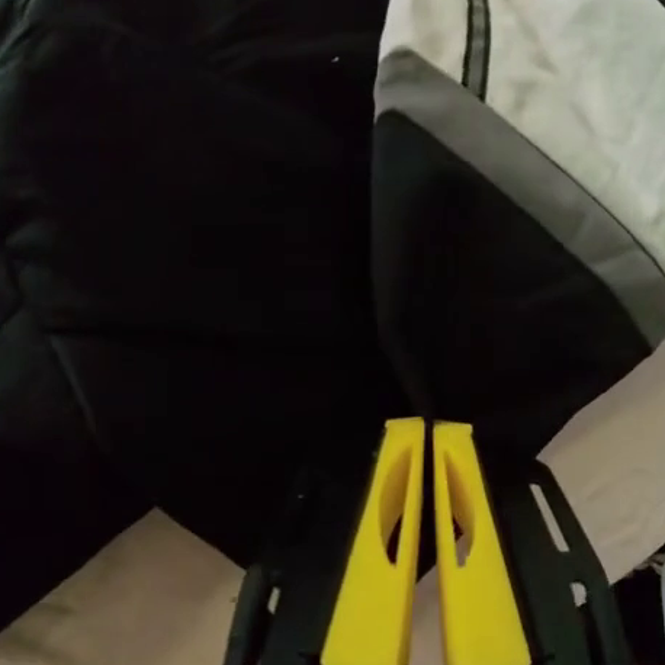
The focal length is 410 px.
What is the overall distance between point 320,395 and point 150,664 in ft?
0.51

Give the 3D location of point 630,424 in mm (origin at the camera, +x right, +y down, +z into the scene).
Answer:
(153, 42, 169)

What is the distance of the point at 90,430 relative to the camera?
11.4cm

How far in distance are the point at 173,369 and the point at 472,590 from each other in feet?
0.33

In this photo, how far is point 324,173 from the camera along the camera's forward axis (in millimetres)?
149

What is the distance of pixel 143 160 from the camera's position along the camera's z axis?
12.9 cm

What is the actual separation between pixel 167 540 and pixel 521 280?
0.18 m

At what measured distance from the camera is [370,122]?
160mm

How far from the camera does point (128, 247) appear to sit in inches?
4.80

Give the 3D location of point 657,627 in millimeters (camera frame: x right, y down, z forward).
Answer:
(262, 237, 201)

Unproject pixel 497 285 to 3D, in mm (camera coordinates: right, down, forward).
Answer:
(64, -21, 154)

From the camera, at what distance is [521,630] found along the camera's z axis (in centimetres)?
5.2

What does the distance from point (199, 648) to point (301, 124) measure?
223 mm

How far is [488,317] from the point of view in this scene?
15.2 cm

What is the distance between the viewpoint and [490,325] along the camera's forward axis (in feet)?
0.50

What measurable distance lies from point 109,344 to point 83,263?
26 millimetres

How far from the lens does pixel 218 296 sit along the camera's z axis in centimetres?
12.9

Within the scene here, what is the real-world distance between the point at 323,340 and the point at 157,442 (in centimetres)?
6.2
